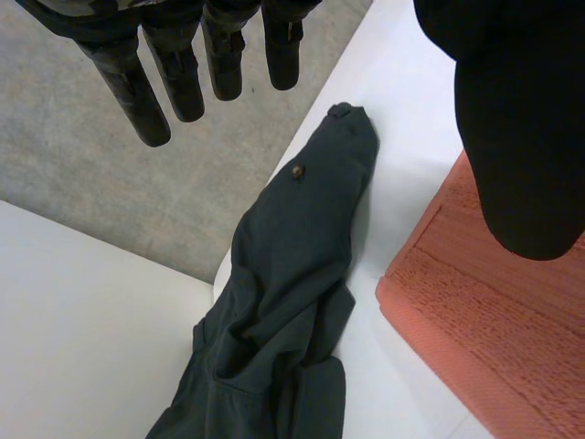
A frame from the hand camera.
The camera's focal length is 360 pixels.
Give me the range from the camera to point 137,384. The depth is 0.403 m.
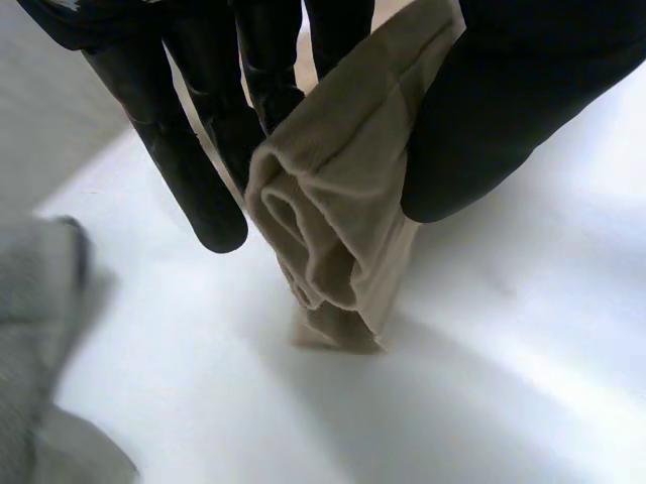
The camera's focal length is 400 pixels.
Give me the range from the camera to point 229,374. The depth is 0.252 m.
